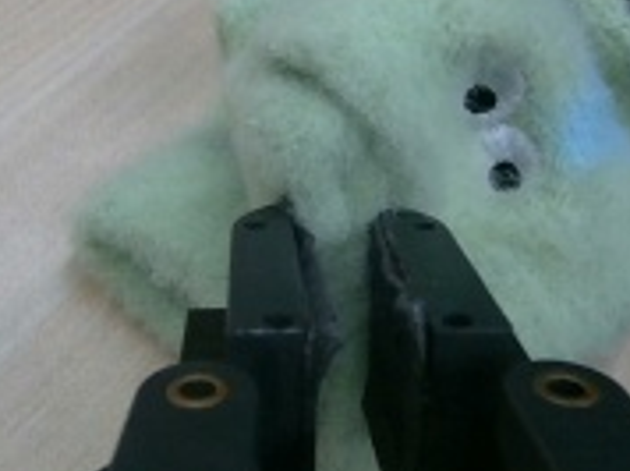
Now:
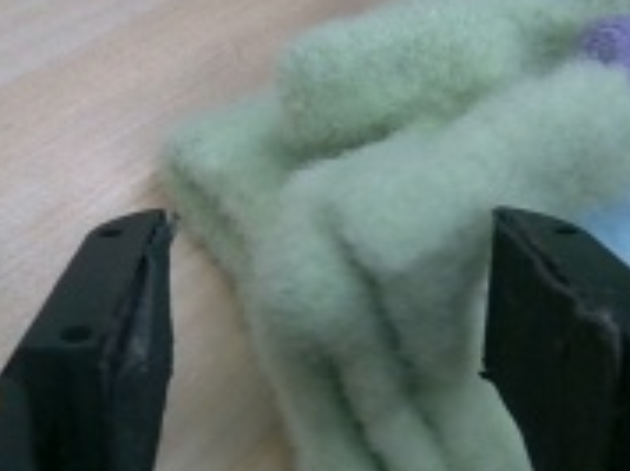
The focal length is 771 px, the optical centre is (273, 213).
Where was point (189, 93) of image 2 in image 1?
out of view
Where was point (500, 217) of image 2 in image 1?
moved
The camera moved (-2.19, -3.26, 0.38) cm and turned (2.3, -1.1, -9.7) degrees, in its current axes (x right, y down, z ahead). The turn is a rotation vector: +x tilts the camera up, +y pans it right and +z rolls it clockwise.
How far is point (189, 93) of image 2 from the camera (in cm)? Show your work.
Same point in image 1: out of view, so can't triangulate
Depth by eye: about 16.1 cm
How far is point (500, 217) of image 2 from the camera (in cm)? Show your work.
Same point in image 1: it moved, so can't triangulate
Depth by eye: about 9.9 cm
